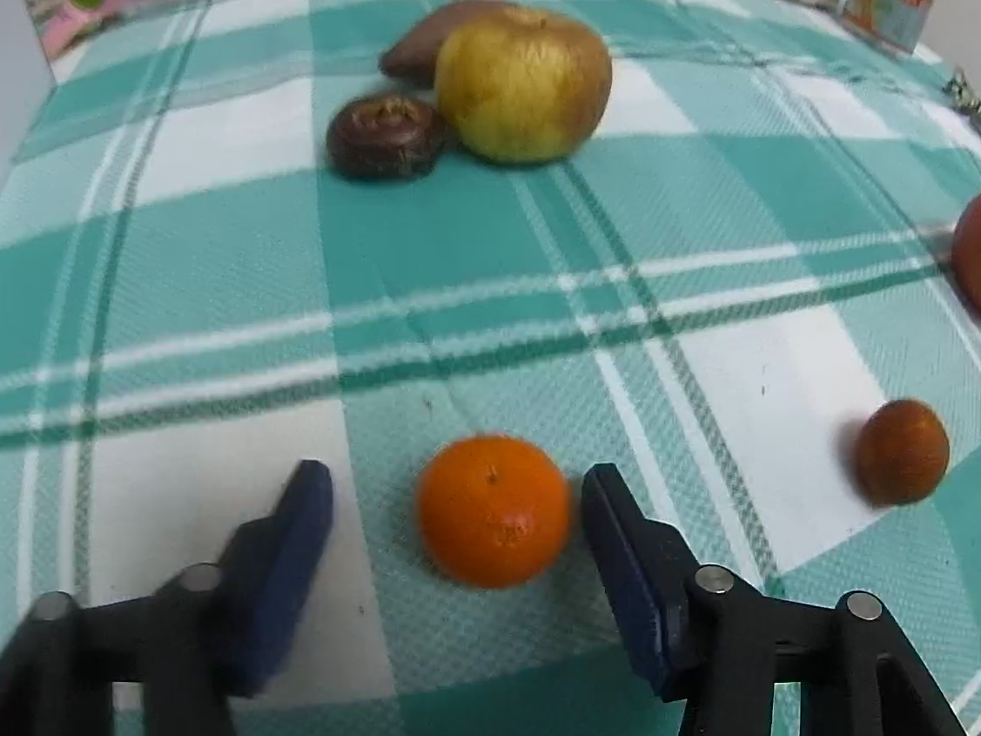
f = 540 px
Which way would a fan aimed from the small brown fruit at x=903, y=452 at the dark brown fruit at x=386, y=138 push the air, right or left as seen by the camera? Answer: left
If a robot cleared objects in order of distance from the camera, nearest first, would the small brown fruit at x=903, y=452 be cleared before the yellow apple at x=521, y=84? Answer: yes
If a wiper moved rightward across the whole photo, which would it pass later, the small brown fruit at x=903, y=452 or the dark brown fruit at x=386, y=138? Answer: the small brown fruit
